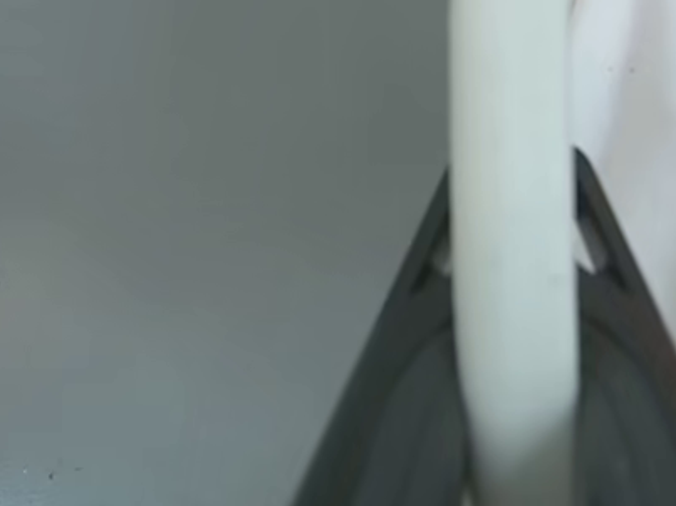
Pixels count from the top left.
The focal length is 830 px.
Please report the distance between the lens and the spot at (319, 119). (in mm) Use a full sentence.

The spot at (319, 119) lies at roughly 227 millimetres from the camera.

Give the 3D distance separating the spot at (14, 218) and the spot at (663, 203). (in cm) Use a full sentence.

The Euclidean distance from the spot at (14, 218) to the spot at (663, 203) measures 15.8 centimetres.

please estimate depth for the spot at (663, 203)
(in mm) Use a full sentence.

The spot at (663, 203) appears at a camera distance of 149 millimetres.

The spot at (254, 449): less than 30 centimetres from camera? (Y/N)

Y

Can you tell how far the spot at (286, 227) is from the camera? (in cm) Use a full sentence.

Measured from the camera, the spot at (286, 227) is 23.1 centimetres away.

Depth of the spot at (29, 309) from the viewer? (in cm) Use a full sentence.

The spot at (29, 309) lies at roughly 22.5 centimetres from the camera.

